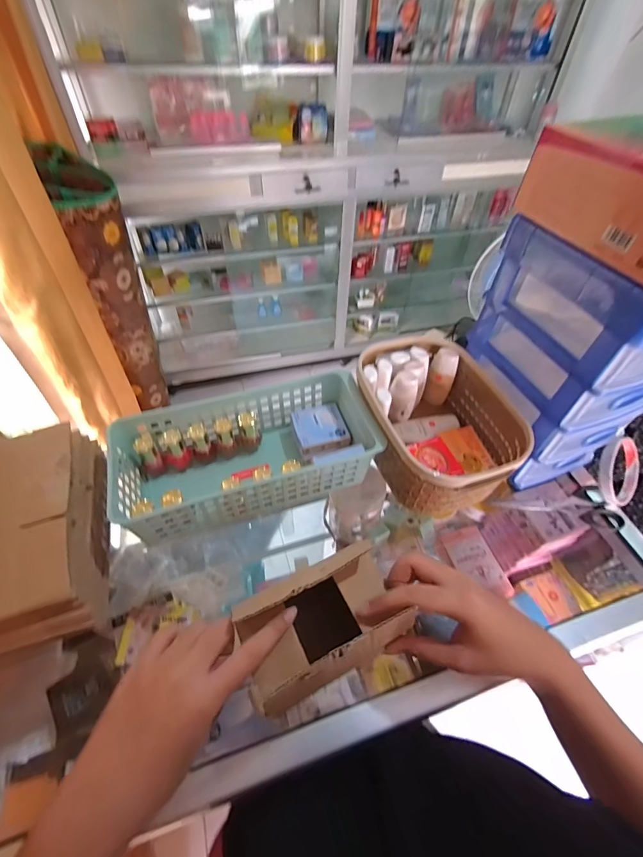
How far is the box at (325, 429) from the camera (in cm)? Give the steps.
Endpoints: (295, 436), (345, 422)
Actual size ≈ 7.0 cm
Apparent size = sqrt((345 - 295)^2 + (436 - 422)^2) = 52 px
Focal length ≈ 380 px
Distance from the camera = focal length * actual size / apparent size = 380 * 7.0 / 52 = 51.2 cm
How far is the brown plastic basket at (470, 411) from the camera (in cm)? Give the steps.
Endpoints: (366, 348), (491, 495)
Actual size ≈ 25.3 cm
Apparent size = sqrt((491 - 366)^2 + (495 - 348)^2) = 193 px
Distance from the camera = focal length * actual size / apparent size = 380 * 25.3 / 193 = 49.8 cm
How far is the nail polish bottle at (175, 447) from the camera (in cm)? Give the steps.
Endpoints: (164, 431), (185, 470)
Actual size ≈ 5.7 cm
Apparent size = sqrt((185 - 164)^2 + (470 - 431)^2) = 44 px
Distance from the camera = focal length * actual size / apparent size = 380 * 5.7 / 44 = 49.2 cm
